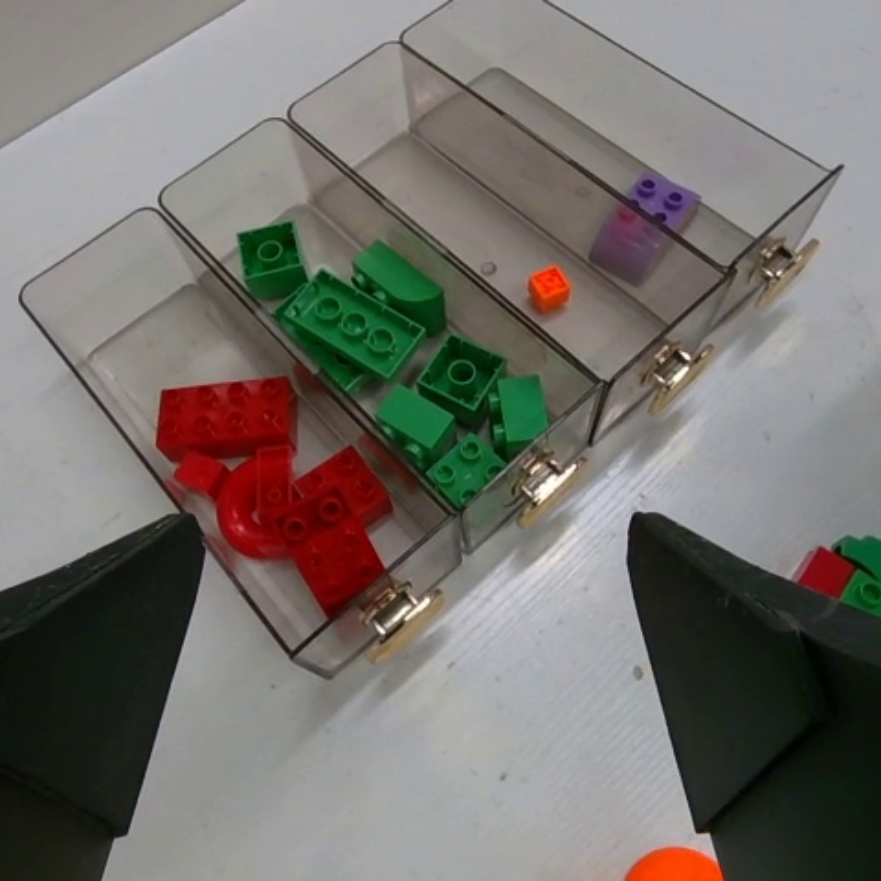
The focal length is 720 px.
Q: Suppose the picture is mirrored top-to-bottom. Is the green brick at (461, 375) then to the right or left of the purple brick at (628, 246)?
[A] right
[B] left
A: B
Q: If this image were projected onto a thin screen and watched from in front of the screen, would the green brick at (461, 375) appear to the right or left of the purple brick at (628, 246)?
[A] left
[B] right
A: A
